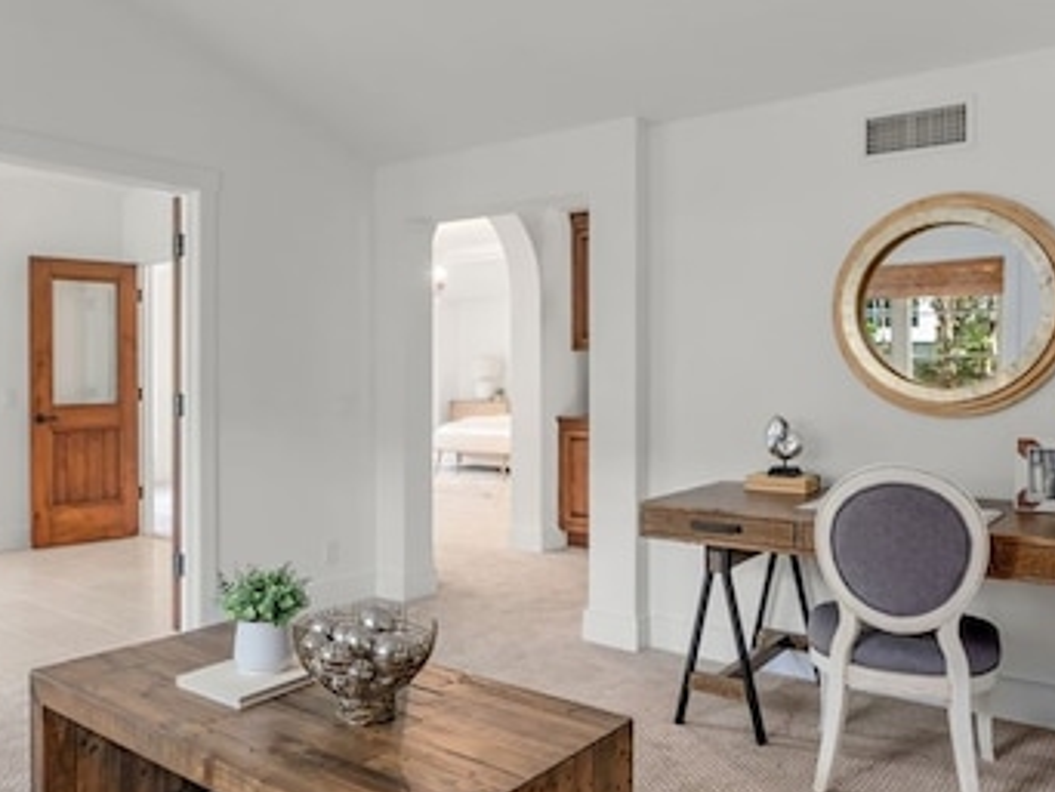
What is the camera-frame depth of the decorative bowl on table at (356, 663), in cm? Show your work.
Edges: (292, 638), (437, 638)
Actual size parallel to the image plane ≈ 31.9 cm
Apparent size = 437 − 292 = 145 px
Focal length ≈ 940 px
Distance = focal length × actual size / apparent size = 940 × 31.9 / 145 = 206.8 cm
